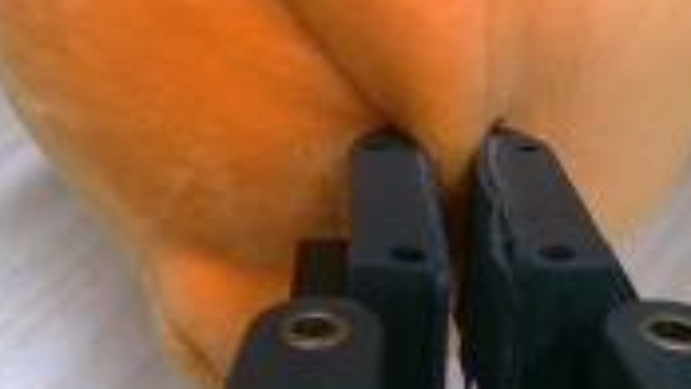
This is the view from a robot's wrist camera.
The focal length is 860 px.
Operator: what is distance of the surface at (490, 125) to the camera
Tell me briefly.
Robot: The surface at (490, 125) sits 99 millimetres from the camera.
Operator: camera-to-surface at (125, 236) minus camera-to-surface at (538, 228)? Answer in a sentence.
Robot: The range offset of the surface at (125, 236) beyond the surface at (538, 228) is 45 millimetres.
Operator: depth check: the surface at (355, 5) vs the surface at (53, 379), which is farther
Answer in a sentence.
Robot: Given the surface at (355, 5) and the surface at (53, 379), the farther one from the lens is the surface at (53, 379).
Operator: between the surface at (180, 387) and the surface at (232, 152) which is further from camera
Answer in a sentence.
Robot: In terms of distance to the camera, between the surface at (180, 387) and the surface at (232, 152) the larger belongs to the surface at (180, 387).
